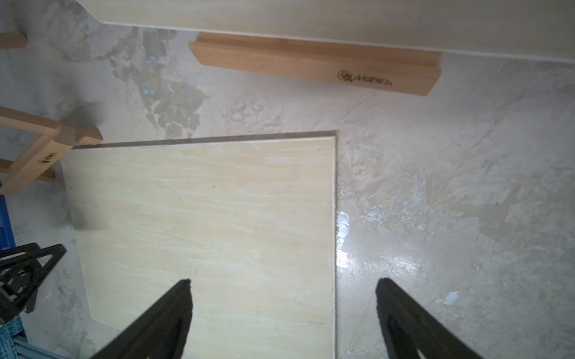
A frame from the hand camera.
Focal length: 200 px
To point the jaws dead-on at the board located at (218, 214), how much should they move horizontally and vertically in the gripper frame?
Left: 8.5 centimetres / down: 6.6 centimetres.
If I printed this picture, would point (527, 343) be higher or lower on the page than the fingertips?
Lower.
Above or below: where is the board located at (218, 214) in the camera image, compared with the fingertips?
Above.
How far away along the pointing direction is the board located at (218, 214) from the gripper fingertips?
14.7 centimetres.
